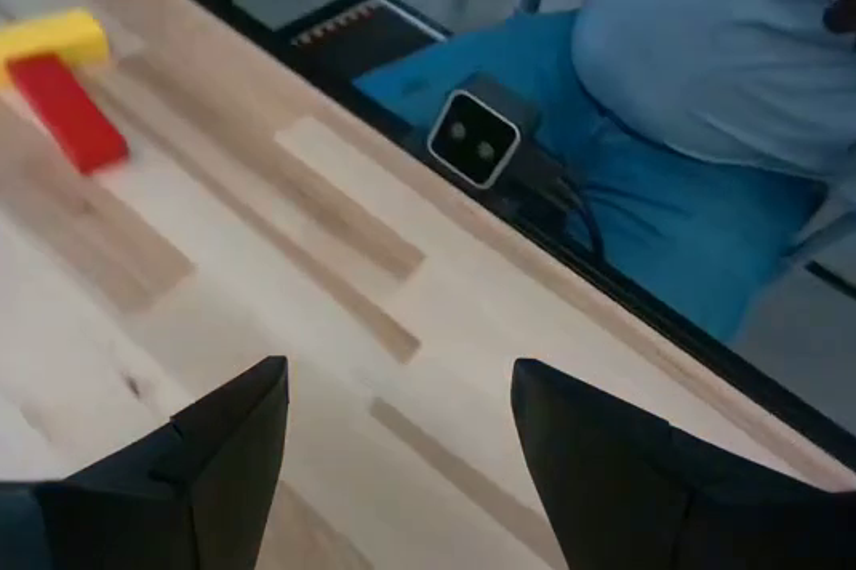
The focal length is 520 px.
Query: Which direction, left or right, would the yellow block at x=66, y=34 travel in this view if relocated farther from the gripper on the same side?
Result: Left.
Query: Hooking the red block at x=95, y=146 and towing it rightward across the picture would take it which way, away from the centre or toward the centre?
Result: Toward the centre.
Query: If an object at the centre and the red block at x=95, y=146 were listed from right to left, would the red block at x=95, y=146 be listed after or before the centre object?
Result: After.
